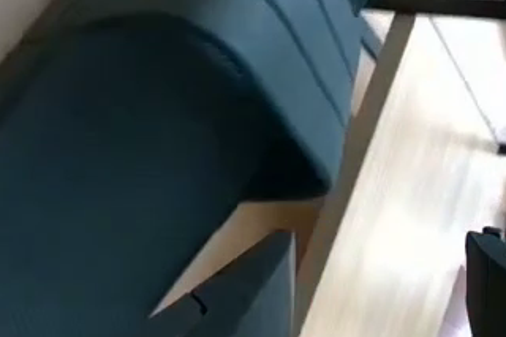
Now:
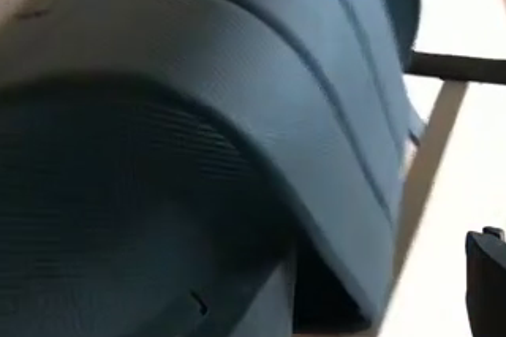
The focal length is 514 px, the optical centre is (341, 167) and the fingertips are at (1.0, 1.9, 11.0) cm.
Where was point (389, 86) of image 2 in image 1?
[339, 18]
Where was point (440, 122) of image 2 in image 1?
[394, 49]
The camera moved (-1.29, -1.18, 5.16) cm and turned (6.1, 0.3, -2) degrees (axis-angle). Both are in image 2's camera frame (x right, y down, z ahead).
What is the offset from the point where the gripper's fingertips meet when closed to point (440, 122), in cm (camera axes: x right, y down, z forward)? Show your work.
In image 1: (394, 49)
Lens distortion: small
With the camera's turn undone = (394, 49) rotated by (-6.1, -0.3, 2) degrees = (393, 107)
Shift in x = 393 - 440 = -47 px
Pixels from centre = 393 - 341 = 52 px
Depth = (focal length * move right - pixels from centre * move ahead) / shift = (514 * (-1.29) - 52 * 5.16) / (-47) = (-663.06 - 268.32) / (-47) = -931.38 / (-47) = 19.8 cm
Right of the camera = (x - centre x) * depth / focal length = (440 - 341) * 19.8 / 514 = 3.8 cm
Down from the camera = (y - centre y) * depth / focal length = (122 - 167) * 19.8 / 514 = -1.7 cm
Offset = (right, down, depth) - fingertips = (3.8, -1.7, 19.8) - (1.0, 1.9, 11.0) = (2.8, -3.6, 8.8) cm
Would closing now pinch that exact spot? no
